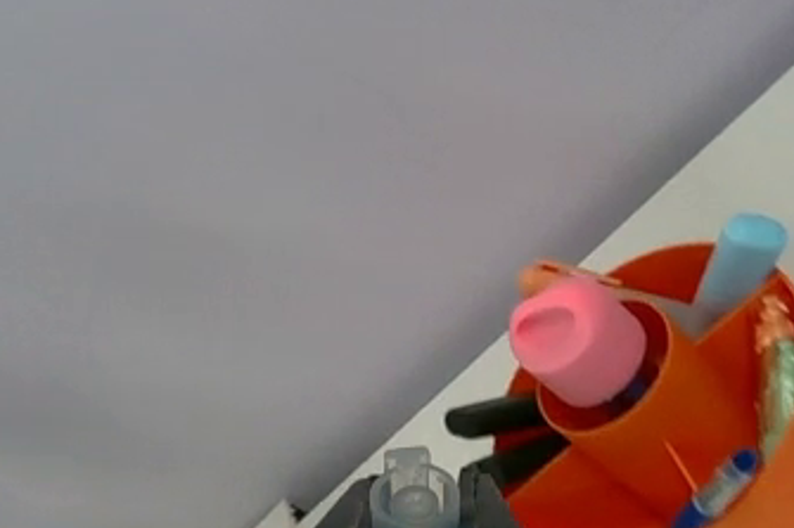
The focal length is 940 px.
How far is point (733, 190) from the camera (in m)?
0.54
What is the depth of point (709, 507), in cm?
32.2
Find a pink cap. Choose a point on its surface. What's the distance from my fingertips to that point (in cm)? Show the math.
Where the fingertips would meet: pixel (424, 497), depth ≈ 14.9 cm
Pink cap: pixel (577, 339), depth ≈ 33.5 cm
Ahead = object depth - fingertip depth = 33.5 - 14.9 = 18.6 cm
Right of the fingertips ≈ 4.8 cm
Down from the fingertips ≈ -3.2 cm
Straight-line distance = sqrt(ahead^2 + right^2 + down^2) = sqrt(18.6^2 + 4.8^2 + (-3.2)^2) = 19.5 cm
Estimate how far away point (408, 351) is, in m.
0.65
